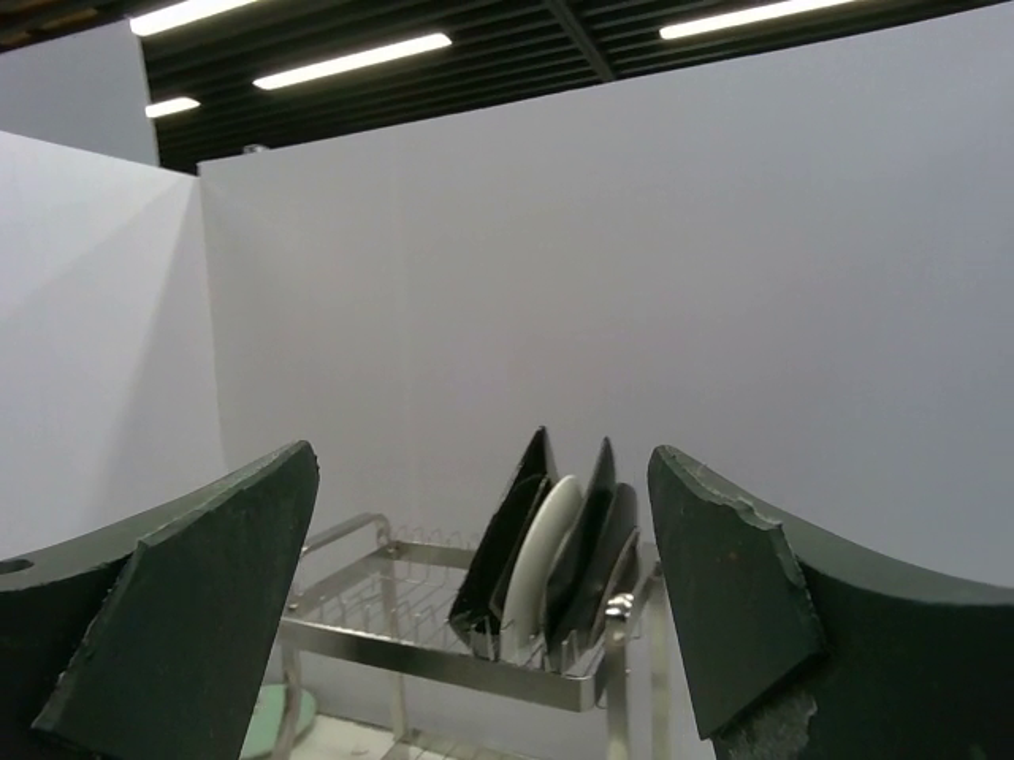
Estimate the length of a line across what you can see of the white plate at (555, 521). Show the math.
Physical size ≈ 18.0 cm
Opposite edges: (506, 660), (568, 475)
Size in pixels = √((568 - 506)² + (660 - 475)²) = 195 px
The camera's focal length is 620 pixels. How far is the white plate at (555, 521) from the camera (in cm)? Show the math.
Distance = focal length × physical size / size in pixels = 620 × 18.0 / 195 = 57.2 cm
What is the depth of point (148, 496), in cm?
98.1
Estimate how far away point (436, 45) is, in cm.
310.6
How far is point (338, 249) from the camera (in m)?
0.99
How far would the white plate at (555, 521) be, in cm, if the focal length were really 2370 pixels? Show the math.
Distance = focal length × physical size / size in pixels = 2370 × 18.0 / 195 = 218.8 cm
